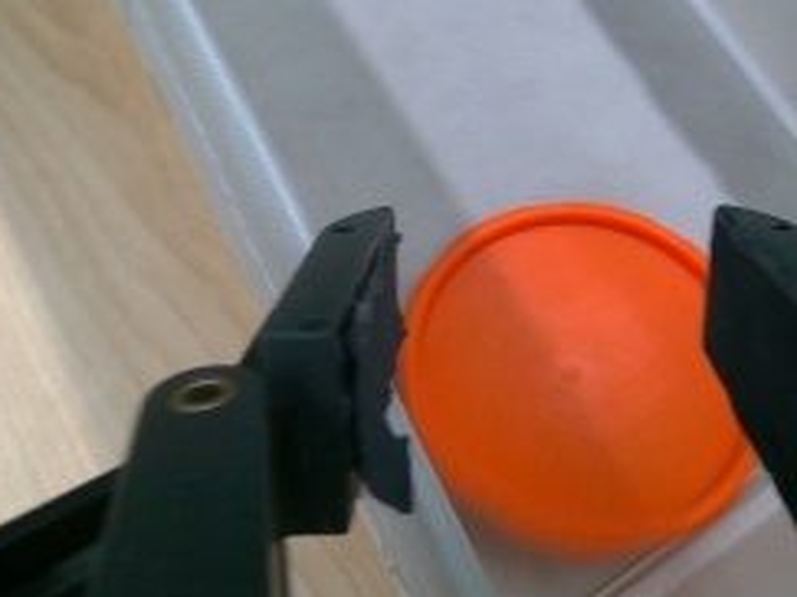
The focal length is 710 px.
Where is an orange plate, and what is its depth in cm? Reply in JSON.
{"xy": [605, 365], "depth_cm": 28.6}
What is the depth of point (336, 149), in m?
0.34
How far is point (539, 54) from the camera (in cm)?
37.0
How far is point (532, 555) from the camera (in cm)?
27.5
